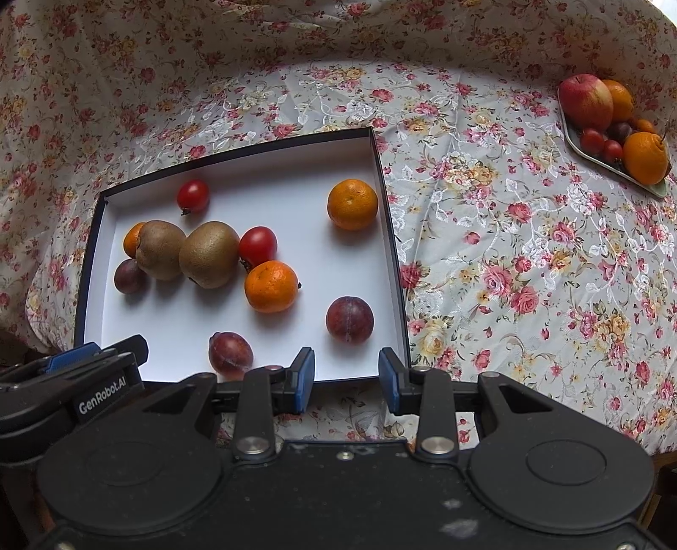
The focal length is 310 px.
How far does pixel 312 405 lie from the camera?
0.762ft

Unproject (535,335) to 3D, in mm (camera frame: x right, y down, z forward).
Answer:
(157, 48, 227)

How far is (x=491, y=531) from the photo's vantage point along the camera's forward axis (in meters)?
0.033

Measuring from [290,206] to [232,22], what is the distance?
0.974 ft

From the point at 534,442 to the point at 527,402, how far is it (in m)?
0.022

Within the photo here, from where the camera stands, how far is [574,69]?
0.907 feet

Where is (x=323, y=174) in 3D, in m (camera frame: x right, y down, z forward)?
(-0.023, -0.098, 0.289)

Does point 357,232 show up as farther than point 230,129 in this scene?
No

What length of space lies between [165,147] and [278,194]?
0.680ft

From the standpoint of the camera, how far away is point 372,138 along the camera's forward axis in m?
0.258

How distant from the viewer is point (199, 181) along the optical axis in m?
0.276

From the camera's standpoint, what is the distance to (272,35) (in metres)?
0.328

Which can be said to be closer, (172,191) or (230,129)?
(172,191)

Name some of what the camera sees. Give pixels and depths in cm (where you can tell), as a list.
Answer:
- fruit plate [609, 167]
- box [392, 237]: 22.7 cm

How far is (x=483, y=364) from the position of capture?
0.226 meters

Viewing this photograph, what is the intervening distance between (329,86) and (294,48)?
108 mm

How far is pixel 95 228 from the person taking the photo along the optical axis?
26.8cm

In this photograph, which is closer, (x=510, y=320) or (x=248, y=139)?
(x=510, y=320)
